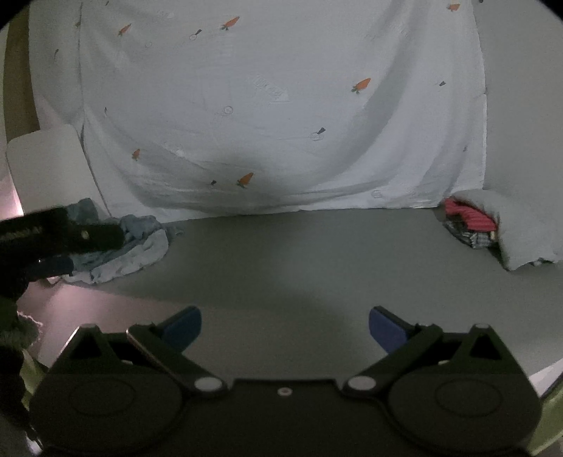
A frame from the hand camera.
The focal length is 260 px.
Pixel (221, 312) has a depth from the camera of 49.2 centimetres.
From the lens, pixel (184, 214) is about 101.3 centimetres away.
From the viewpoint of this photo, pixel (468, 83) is 61.2 centimetres away.
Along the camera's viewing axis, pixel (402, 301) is 47.9 centimetres out.
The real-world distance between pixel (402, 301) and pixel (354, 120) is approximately 57.0 centimetres.
